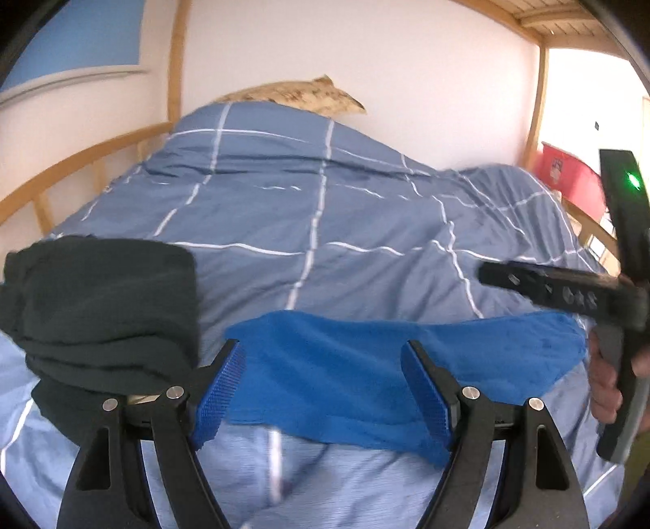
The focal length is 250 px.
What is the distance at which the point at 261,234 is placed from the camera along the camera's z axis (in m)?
0.426

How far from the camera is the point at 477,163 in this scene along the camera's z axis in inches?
38.98

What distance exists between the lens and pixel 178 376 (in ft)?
0.478

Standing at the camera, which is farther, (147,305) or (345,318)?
(345,318)

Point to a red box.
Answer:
(569, 178)

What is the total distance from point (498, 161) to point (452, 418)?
4.647 feet

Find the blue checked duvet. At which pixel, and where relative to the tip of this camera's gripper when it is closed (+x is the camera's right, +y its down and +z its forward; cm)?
[325,228], offset (0.5, -12.5, 32.8)

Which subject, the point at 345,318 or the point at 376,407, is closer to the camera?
the point at 376,407

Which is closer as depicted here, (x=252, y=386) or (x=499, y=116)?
(x=252, y=386)

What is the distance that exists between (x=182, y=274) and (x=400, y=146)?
1.108 m

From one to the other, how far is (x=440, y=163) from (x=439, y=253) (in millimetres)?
824

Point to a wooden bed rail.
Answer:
(73,170)

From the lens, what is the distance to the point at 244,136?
62.1cm

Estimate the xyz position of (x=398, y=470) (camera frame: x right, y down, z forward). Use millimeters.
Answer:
(72, 183, 178)

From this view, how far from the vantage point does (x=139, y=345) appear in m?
0.134

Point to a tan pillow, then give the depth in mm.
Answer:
[293,94], 654 mm

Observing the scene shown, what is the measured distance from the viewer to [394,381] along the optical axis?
228mm

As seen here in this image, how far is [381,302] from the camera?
0.360m

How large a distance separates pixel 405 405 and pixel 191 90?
4.719ft

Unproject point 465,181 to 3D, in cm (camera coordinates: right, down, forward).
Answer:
(61.1, -40.7, 88.4)

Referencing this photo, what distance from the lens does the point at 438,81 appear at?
2.577 feet
